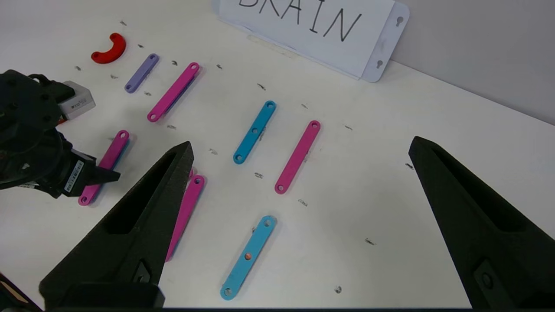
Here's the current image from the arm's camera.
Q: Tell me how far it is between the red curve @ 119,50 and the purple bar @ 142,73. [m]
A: 0.080
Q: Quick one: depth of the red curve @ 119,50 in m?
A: 0.524
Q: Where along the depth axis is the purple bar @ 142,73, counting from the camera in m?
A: 0.500
